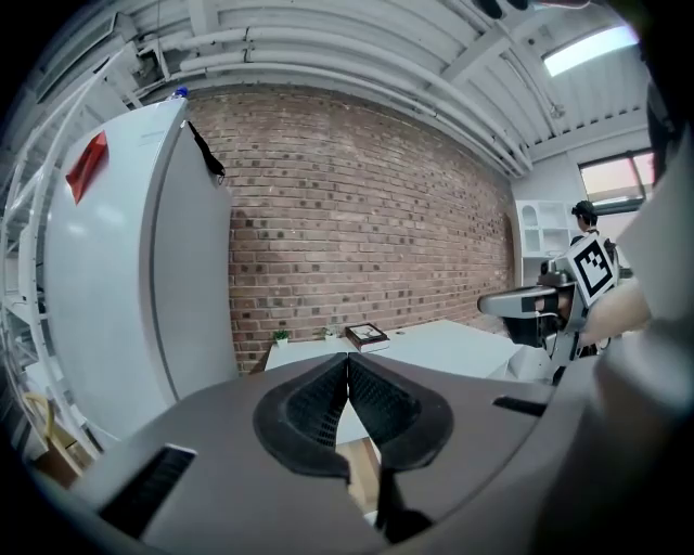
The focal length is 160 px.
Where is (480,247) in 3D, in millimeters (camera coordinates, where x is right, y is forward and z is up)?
(1331, 1360, 290)

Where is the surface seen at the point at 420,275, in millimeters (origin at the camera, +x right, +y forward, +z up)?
(511, 1096, 6)

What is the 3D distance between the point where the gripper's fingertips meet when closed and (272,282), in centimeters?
79.2

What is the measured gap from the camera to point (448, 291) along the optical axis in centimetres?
120.1

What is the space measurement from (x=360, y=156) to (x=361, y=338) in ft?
3.621

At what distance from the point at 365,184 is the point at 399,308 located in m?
0.828

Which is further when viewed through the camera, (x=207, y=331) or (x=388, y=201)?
(x=388, y=201)

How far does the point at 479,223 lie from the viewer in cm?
135.9

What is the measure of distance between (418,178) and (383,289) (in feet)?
2.934

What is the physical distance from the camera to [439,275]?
3.813ft

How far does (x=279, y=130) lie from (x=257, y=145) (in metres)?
0.173

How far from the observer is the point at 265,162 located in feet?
2.466

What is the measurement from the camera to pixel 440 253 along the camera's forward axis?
1.159 meters

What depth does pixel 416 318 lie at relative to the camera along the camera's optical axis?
3.608 ft

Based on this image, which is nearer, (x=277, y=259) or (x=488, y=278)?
(x=277, y=259)

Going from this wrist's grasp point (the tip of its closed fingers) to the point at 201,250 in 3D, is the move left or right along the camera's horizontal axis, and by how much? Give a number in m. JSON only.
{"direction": "left", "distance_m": 0.471}

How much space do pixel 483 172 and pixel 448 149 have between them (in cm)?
66.8

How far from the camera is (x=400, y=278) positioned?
1.042 metres

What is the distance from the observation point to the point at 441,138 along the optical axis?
47.44 inches

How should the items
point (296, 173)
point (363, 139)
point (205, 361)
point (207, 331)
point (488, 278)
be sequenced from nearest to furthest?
point (205, 361) < point (207, 331) < point (296, 173) < point (363, 139) < point (488, 278)

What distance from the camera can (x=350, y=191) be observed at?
3.000 feet

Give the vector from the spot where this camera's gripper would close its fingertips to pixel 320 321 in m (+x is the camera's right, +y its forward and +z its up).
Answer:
(-0.159, 0.775, -0.196)

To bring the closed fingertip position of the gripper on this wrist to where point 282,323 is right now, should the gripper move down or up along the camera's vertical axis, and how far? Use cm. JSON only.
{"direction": "down", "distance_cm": 19.6}

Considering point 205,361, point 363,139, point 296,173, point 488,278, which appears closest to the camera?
point 205,361

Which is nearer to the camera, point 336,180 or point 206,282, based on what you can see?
point 206,282

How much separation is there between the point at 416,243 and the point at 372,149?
73.2 centimetres

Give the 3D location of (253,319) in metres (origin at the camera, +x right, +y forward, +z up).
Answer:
(-0.490, 0.770, -0.222)
